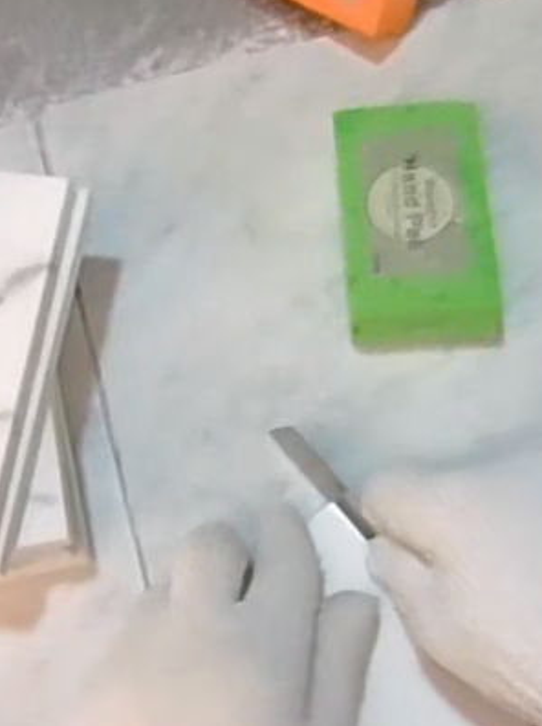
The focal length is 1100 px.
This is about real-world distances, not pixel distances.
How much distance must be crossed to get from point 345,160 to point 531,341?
105 millimetres

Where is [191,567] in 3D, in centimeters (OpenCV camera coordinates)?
(-2.6, 6.7, 36.0)

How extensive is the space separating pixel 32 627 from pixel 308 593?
0.110 meters

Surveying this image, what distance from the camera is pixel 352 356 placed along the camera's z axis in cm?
44.4

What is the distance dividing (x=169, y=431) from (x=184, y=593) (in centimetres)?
9.4

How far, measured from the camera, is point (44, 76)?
52.3 cm

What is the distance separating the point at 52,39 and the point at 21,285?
0.179 metres

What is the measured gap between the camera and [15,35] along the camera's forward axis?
53.6 cm

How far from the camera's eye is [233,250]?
467 mm

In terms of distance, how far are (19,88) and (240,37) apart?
10.4 centimetres

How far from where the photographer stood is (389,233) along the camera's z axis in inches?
17.11

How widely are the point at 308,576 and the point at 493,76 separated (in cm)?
24.6

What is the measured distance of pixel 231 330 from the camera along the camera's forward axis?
1.485 ft

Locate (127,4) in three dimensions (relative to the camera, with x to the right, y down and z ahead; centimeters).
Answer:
(-6.7, -16.7, 53.4)

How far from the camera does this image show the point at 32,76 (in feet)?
1.722

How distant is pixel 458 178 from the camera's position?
43.9 cm

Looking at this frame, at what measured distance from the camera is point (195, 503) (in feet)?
1.395

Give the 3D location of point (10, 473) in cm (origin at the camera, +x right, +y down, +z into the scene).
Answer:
(-8.9, 3.8, 38.0)

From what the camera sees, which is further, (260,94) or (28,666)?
(260,94)
